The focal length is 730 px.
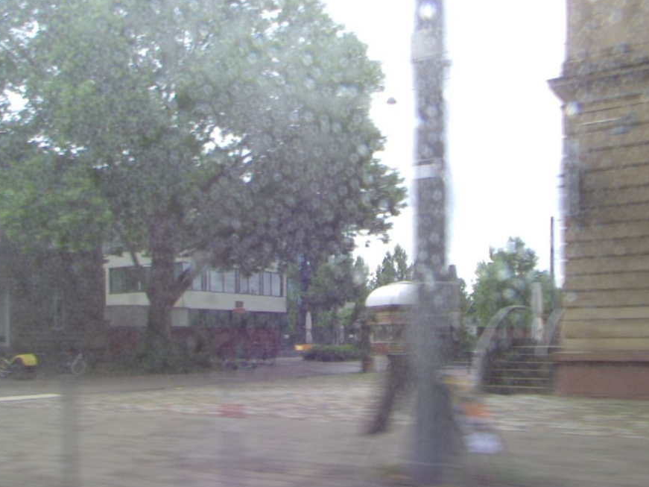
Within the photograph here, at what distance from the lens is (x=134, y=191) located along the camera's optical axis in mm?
27850

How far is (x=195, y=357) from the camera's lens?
3409cm

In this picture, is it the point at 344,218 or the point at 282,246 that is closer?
the point at 344,218

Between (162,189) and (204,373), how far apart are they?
843 cm

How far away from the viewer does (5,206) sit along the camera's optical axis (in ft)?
83.7

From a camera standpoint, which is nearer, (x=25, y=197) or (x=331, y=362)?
(x=25, y=197)

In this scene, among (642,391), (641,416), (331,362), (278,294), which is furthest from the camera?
(278,294)

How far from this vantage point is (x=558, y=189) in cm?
1439

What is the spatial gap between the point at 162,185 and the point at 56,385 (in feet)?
26.7

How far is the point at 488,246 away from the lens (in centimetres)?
5137

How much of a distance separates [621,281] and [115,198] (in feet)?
64.6

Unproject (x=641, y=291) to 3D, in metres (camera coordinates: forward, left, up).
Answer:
(13.53, -5.78, -0.86)

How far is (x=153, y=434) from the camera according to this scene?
10.4 m

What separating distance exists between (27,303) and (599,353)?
28.8 metres

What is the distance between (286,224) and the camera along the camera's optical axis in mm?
37280

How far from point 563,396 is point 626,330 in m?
1.62

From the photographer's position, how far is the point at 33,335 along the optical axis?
3490 centimetres

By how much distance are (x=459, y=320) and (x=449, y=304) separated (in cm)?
24

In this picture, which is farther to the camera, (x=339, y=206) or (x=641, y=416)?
(x=339, y=206)

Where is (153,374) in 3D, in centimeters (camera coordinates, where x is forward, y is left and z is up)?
(3068, 731, -534)

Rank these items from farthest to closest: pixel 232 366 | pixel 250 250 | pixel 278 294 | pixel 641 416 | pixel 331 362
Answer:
pixel 278 294 → pixel 250 250 → pixel 331 362 → pixel 232 366 → pixel 641 416

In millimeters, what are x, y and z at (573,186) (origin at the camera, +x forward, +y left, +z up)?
(13211, -4352, 918)

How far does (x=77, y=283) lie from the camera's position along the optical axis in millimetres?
37536
